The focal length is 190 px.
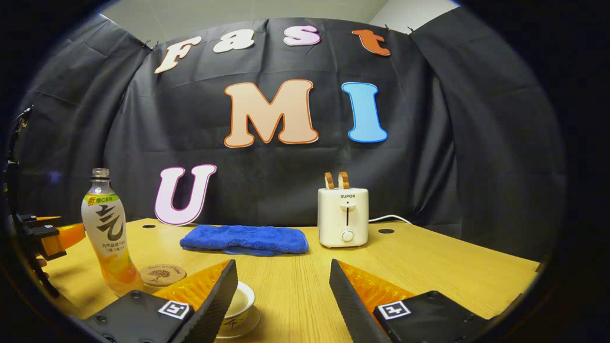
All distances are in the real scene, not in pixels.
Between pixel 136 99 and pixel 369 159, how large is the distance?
1467 mm

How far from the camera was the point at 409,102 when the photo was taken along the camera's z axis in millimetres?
799

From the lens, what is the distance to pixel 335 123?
80.3 cm

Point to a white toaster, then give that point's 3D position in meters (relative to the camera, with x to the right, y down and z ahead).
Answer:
(342, 217), at (0.101, 0.134, 0.471)

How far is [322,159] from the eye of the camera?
79.3 cm

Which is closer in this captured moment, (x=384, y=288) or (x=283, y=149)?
(x=384, y=288)

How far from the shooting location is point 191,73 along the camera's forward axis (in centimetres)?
81.4

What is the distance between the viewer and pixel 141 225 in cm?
57.7

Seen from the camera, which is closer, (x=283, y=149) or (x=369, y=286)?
(x=369, y=286)

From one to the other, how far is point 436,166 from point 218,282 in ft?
3.159

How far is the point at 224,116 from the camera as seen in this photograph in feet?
2.608

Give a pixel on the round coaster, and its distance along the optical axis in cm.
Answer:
(162, 273), 23.0 cm

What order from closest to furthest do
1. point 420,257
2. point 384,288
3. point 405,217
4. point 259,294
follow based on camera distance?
point 384,288 < point 259,294 < point 420,257 < point 405,217

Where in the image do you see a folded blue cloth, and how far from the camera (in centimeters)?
(245, 240), 43.3 centimeters

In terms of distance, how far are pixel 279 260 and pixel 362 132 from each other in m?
0.666

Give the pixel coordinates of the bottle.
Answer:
(106,236)

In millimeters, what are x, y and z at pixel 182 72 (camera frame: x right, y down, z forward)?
(-719, -706, 818)

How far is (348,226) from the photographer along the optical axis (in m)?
0.466

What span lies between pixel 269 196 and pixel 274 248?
392 mm

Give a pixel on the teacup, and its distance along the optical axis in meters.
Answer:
(240,305), 0.138 meters

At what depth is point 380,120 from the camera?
798mm

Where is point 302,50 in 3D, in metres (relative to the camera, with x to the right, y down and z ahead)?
(0.006, -0.741, 0.826)
